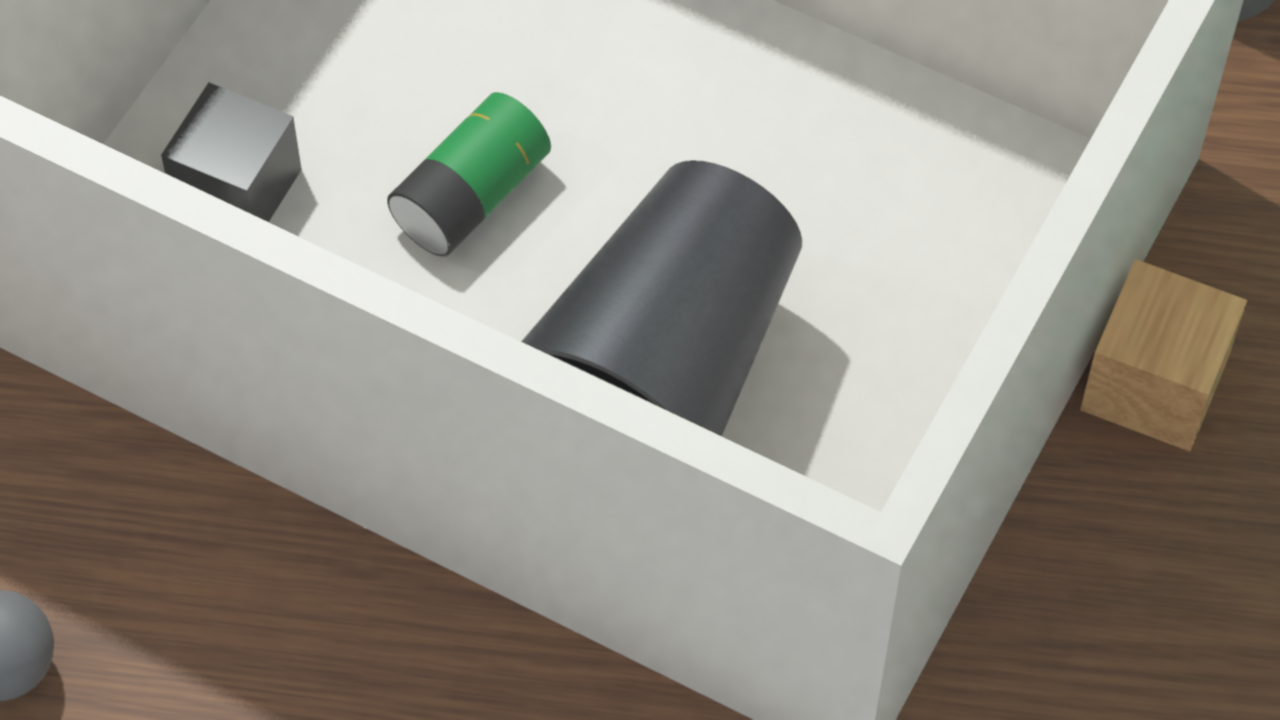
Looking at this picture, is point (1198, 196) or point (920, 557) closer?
point (920, 557)

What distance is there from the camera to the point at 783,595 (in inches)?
42.17

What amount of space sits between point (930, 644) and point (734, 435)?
0.379 ft

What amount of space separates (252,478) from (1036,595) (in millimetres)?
296

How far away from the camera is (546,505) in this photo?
110.8 centimetres

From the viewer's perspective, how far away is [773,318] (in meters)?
1.25

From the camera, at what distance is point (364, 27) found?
51.80 inches

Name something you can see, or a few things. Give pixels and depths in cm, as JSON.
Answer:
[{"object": "cup", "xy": [679, 293], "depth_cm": 116.3}, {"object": "battery", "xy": [469, 174], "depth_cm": 124.3}]

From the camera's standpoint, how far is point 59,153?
3.560ft

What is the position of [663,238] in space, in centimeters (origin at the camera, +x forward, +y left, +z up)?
(117.7, -0.9, 4.4)

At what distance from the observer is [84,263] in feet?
3.74

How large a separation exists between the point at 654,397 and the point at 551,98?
20.2 cm

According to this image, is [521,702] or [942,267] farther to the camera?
[942,267]

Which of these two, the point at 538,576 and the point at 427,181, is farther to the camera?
the point at 427,181

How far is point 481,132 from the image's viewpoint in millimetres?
1251

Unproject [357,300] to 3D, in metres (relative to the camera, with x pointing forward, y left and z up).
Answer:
(1.057, 0.092, 0.019)

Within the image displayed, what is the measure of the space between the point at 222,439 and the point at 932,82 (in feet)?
1.06

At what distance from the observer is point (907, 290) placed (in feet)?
4.12
